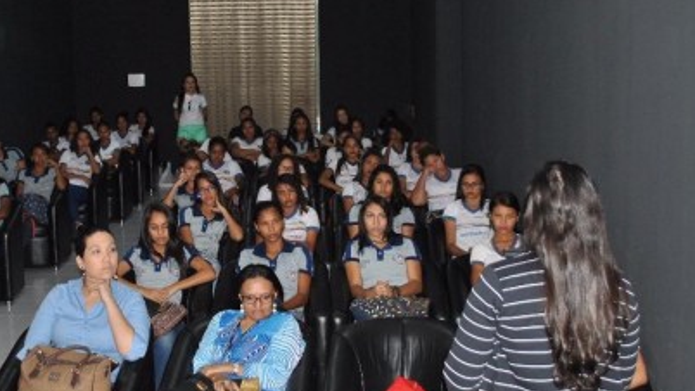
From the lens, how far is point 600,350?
2699 millimetres

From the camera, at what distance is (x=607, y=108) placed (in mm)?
4816

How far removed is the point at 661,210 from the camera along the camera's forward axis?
4090 millimetres

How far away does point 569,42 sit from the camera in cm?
560

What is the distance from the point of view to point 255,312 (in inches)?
179

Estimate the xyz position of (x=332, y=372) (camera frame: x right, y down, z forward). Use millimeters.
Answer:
(-59, 713, 4338)

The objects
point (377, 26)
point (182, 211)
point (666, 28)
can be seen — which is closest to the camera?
point (666, 28)

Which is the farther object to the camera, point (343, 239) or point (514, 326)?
point (343, 239)

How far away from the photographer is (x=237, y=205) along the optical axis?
9.02 m

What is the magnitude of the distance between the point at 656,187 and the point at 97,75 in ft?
39.6

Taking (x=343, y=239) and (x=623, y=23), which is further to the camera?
(x=343, y=239)

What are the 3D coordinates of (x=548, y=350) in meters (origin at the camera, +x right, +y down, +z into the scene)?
(0.50, 0.38, 2.72)

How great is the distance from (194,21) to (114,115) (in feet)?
5.66

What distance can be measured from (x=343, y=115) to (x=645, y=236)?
25.9ft

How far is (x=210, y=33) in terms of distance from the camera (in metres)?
15.0

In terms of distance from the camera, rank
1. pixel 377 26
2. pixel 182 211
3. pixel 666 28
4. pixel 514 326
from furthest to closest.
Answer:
pixel 377 26, pixel 182 211, pixel 666 28, pixel 514 326

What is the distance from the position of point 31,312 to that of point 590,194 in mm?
6089

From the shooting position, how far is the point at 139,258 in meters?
6.13

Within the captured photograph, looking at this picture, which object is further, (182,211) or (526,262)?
(182,211)

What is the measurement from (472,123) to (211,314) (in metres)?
4.23

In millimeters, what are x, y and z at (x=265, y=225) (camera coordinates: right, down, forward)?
(-460, 169, 6049)

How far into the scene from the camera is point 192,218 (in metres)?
7.22

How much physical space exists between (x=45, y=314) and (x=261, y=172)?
19.6 ft
